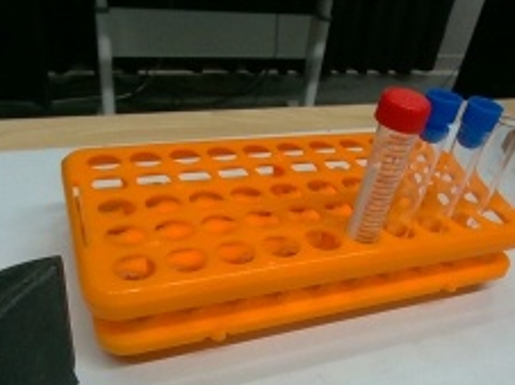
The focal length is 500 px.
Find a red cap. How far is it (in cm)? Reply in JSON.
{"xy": [402, 112], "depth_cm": 19.8}
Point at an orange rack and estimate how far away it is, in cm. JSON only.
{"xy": [217, 256], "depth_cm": 22.3}
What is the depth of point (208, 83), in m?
2.14
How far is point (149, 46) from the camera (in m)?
1.63
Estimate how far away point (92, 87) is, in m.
1.97
